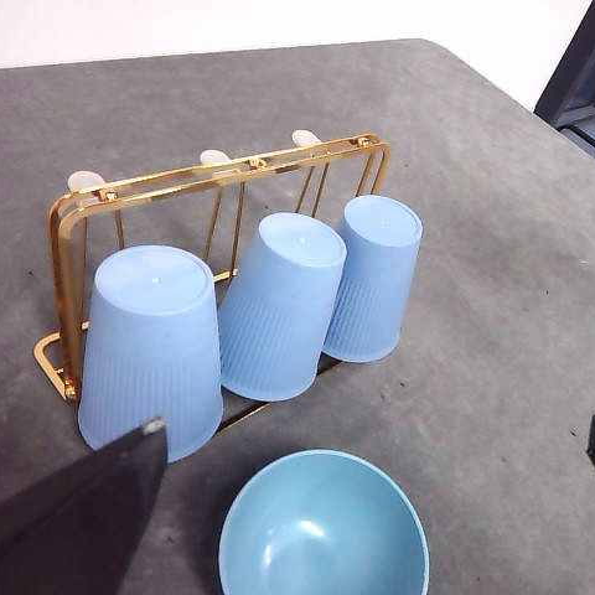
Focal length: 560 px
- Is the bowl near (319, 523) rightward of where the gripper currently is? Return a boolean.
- False
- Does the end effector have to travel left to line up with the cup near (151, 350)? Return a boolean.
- True
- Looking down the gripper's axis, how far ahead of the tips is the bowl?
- 18.8 centimeters.
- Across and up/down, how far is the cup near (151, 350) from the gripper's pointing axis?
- 11.7 centimeters to the left, 5.5 centimeters down.
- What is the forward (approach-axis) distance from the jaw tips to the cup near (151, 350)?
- 15.5 centimeters.
